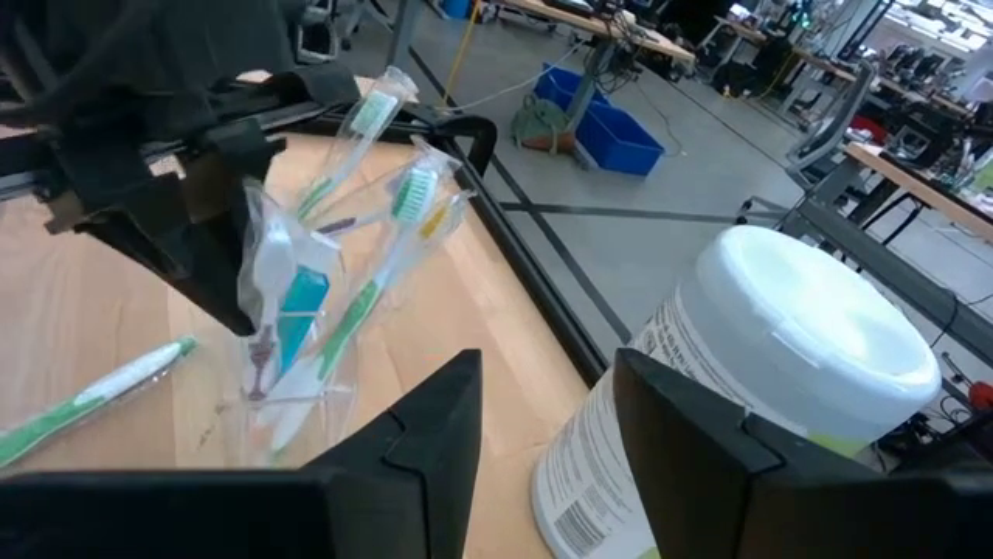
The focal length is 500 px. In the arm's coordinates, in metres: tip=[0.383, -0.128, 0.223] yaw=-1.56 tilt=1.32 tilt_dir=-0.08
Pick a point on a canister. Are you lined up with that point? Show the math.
Canister: pixel (753, 390)
Going straight down, the gripper lands: below the picture
Error right in the picture: about 0.108 m
Error up in the picture: about 0.056 m
Picture right, in the arm's axes = (cos(yaw), sin(yaw)) = (cos(-1.56), sin(-1.56)) = (0.011, -1.000)
Picture up, in the arm's axes = (-sin(yaw), cos(yaw)) = (1.000, 0.011)
Move = error right * picture right + error up * picture up = 0.108 * (0.011, -1.000) + 0.056 * (1.000, 0.011) = (0.057, -0.107) m
Goal = tip + move = (0.383, -0.128) + (0.057, -0.107) = (0.440, -0.235) m
Length of the move = sqrt(0.057^2 + (-0.107)^2) = 0.121 m
Lined up (within 0.02 m)? 0.121 >= 0.02, so no
